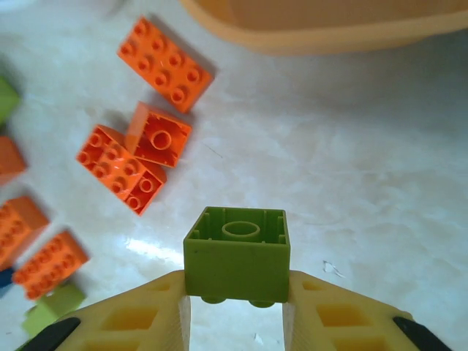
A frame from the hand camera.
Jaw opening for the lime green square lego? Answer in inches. ~1.2 inches.
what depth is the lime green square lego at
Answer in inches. ~3.3 inches.
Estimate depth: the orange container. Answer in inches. ~6.9 inches.
